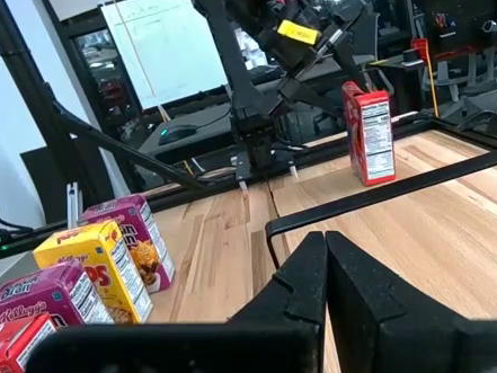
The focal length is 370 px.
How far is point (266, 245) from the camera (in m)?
0.51
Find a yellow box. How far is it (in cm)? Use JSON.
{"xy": [89, 243], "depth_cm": 36.2}
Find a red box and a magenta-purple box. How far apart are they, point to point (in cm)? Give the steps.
Red box: pixel (365, 104), depth ~ 44.7 cm
Magenta-purple box: pixel (126, 210), depth ~ 42.8 cm
Gap across the image ~ 31.1 cm
Depth gap = 44.7 - 42.8 = 1.9 cm
Distance = sqrt(gap across the image**2 + depth gap**2) = sqrt(31.1**2 + 1.9**2) = 31.2 cm
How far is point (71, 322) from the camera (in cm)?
29.3
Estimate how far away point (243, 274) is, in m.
0.46
